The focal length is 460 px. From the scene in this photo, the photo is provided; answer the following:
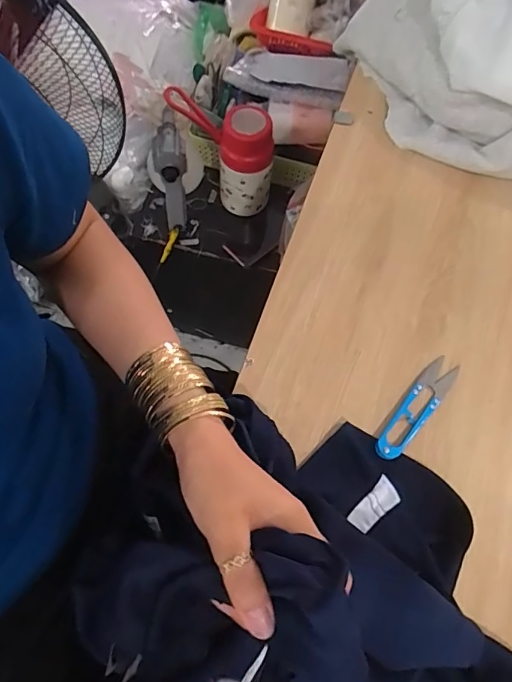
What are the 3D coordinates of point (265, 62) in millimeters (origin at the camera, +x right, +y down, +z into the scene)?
(20, -565, 929)

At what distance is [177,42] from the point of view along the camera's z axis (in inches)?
51.25

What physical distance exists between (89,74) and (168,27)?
0.799 m

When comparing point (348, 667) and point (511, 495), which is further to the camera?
point (511, 495)

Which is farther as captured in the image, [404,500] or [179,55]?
[179,55]

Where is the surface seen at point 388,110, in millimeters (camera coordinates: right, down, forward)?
(169, -294, 584)

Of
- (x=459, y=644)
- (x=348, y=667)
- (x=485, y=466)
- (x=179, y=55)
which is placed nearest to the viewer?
(x=348, y=667)

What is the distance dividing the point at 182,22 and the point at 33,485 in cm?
146.8

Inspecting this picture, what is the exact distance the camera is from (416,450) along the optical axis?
414 millimetres

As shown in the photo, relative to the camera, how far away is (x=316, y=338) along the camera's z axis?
0.460 metres

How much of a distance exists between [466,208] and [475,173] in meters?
0.054

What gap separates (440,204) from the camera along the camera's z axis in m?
0.522

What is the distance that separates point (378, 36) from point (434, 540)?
60.3 cm

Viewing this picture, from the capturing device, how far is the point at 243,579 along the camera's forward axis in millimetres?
235

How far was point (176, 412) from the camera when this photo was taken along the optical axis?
30.1cm

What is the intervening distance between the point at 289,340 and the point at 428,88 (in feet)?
1.165

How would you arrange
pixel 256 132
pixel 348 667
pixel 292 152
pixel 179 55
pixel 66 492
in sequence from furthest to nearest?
pixel 179 55, pixel 292 152, pixel 256 132, pixel 66 492, pixel 348 667

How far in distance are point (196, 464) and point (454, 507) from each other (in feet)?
0.799

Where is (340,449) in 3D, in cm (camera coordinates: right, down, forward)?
(7.6, 9.8, 41.1)

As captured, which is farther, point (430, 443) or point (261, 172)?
point (261, 172)

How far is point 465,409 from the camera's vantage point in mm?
433

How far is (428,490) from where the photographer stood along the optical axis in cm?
39.6

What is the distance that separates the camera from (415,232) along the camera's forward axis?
1.669 ft
